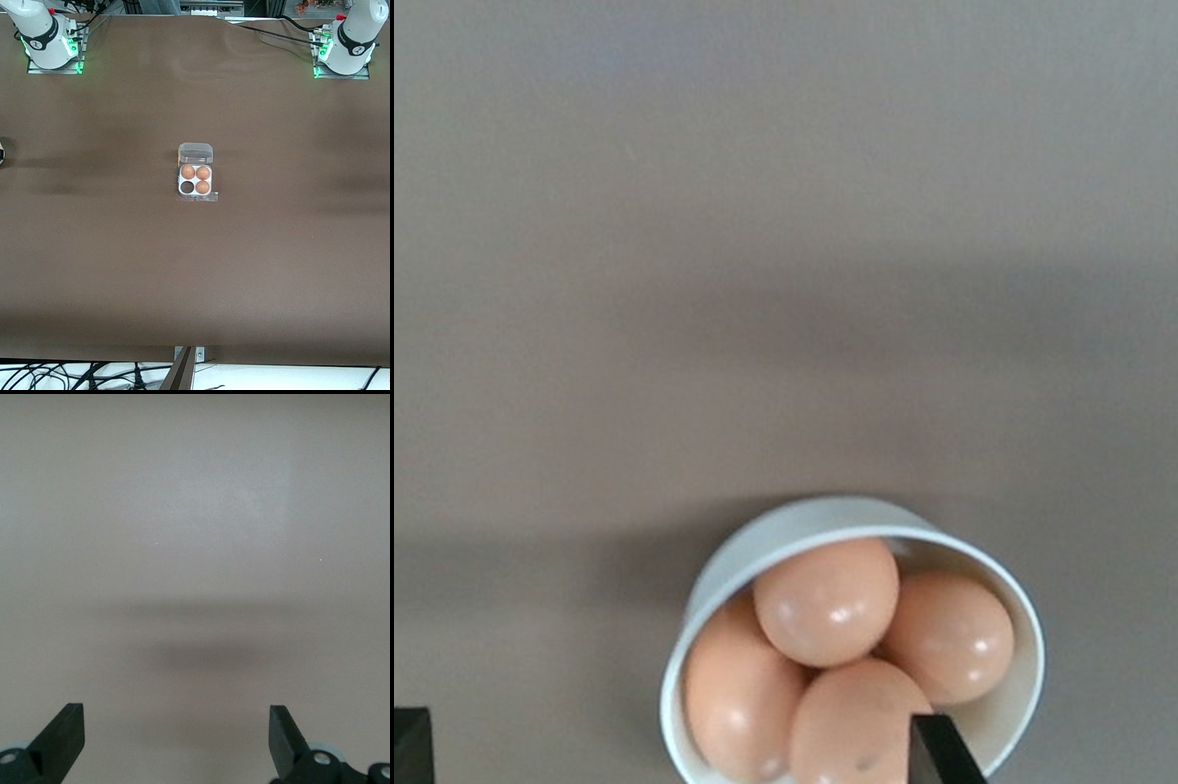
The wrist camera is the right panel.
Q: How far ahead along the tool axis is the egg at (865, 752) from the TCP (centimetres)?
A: roughly 4.1 cm
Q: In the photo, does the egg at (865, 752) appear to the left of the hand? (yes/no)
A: no
